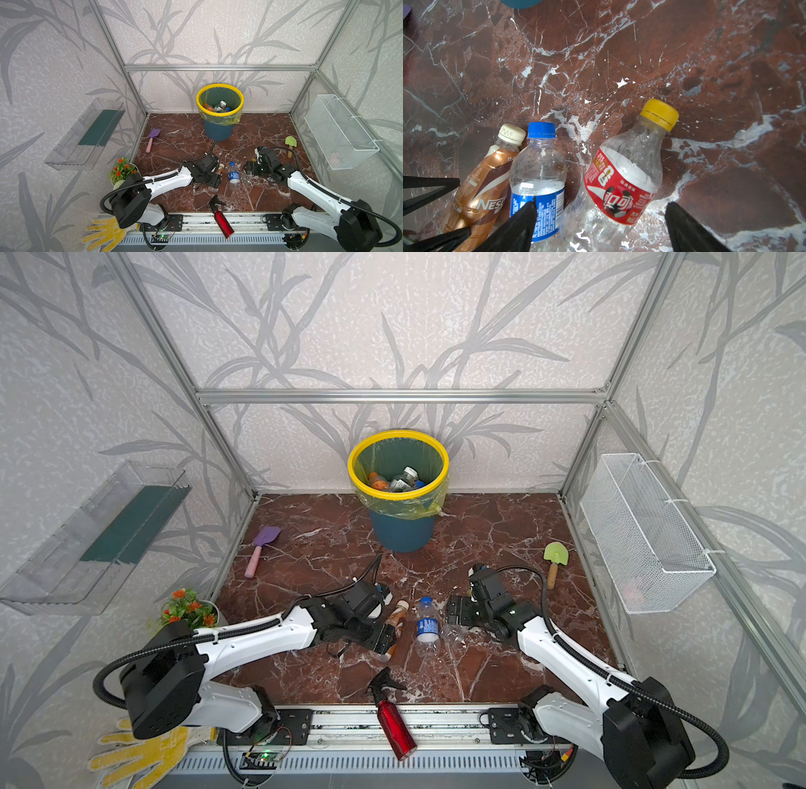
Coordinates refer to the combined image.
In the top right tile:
**Quick sanity check: is the crumpled bottle seen at (x=623, y=181) closer than 3 inches to the end effector tips?**
yes

